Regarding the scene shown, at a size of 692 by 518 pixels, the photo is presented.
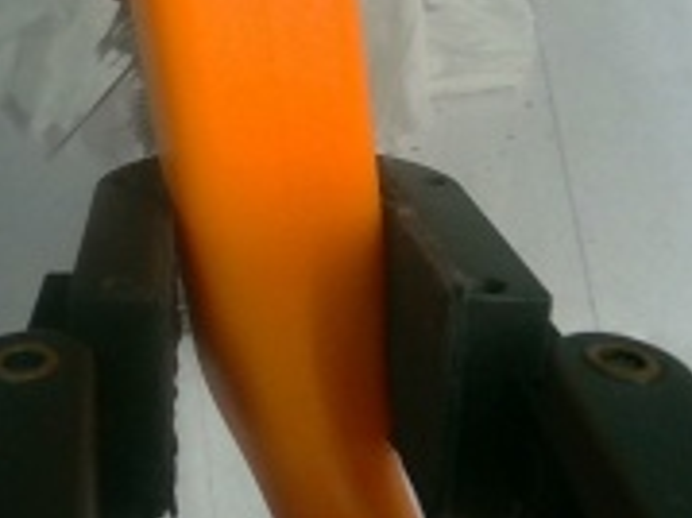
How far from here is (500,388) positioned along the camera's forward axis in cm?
8.0

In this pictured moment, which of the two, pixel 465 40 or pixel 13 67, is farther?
pixel 465 40

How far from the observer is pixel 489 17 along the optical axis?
204 mm

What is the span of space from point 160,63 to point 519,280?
4.0cm

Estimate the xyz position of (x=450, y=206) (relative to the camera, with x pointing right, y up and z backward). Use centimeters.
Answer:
(1.1, 0.6, -9.4)

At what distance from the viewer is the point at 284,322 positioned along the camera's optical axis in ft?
0.299

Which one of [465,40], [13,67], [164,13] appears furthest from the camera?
[465,40]

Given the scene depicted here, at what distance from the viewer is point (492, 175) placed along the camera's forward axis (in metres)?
0.200

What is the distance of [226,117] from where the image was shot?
0.084 meters

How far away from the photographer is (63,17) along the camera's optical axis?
173 mm

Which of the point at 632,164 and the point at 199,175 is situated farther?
the point at 632,164

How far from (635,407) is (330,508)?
3.9 centimetres

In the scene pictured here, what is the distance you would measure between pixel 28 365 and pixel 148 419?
12 mm

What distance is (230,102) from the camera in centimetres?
8.4

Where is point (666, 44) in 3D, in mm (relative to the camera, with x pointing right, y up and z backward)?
(78, 53, -219)

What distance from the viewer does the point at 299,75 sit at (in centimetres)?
8.4

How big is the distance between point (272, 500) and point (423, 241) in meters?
0.036

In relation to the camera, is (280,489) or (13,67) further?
(13,67)

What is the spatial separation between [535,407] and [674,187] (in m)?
0.152

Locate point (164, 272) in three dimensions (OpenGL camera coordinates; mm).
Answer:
(-17, -1, -79)

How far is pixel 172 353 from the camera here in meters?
0.076

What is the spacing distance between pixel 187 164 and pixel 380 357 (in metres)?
0.030

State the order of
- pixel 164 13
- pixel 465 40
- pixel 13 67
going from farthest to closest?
pixel 465 40 → pixel 13 67 → pixel 164 13
